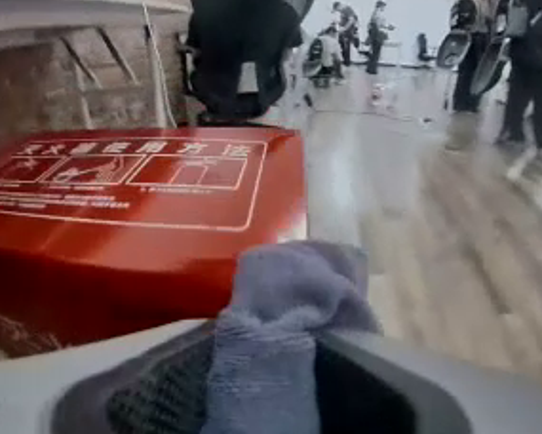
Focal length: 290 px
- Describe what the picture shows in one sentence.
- A grayish-blue cloth is at the gripper beside a red box with white Chinese text and diagrams, with several people standing or crouching in the background of a room with a wood-look floor.
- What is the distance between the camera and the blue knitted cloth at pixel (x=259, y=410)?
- ~8.9 cm
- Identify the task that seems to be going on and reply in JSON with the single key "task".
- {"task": "using a gripper to handle a grayish-blue cloth next to a red box"}
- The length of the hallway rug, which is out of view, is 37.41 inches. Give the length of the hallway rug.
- 37.41 inches
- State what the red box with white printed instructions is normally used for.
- Storing fire extinguishers
